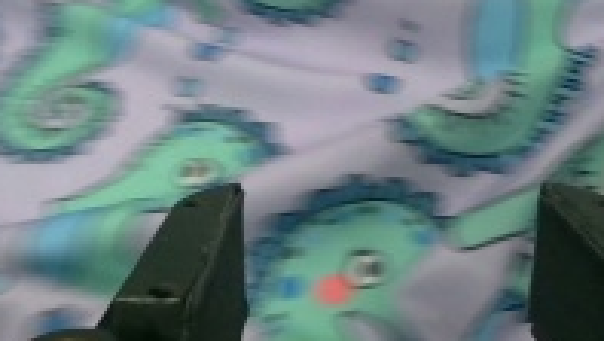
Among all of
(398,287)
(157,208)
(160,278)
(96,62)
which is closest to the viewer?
(160,278)

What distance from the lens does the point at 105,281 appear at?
0.532 feet

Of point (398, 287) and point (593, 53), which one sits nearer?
point (398, 287)

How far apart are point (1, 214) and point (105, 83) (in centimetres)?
4.9

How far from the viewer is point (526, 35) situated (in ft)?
0.59

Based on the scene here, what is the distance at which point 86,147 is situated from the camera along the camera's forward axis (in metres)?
0.19

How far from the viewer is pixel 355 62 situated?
19.3 cm

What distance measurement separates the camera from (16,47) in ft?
0.71

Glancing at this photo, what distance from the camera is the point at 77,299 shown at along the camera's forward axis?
6.33 inches

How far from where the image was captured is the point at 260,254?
159mm

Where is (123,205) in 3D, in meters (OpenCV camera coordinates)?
(-0.046, 0.009, 0.175)

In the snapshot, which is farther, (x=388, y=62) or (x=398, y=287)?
(x=388, y=62)

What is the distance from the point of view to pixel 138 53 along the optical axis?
20.7cm

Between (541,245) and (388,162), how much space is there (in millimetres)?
76

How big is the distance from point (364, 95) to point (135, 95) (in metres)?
0.07

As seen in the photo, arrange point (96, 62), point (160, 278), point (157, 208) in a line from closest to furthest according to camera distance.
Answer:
point (160, 278)
point (157, 208)
point (96, 62)

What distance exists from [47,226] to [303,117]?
7.3 cm

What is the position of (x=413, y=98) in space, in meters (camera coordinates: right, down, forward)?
(0.031, -0.020, 0.182)

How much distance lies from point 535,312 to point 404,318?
0.05 metres

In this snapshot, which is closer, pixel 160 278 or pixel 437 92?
pixel 160 278

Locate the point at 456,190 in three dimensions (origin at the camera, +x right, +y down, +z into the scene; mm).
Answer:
(38, 5, 163)

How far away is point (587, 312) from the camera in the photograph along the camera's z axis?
3.24 inches
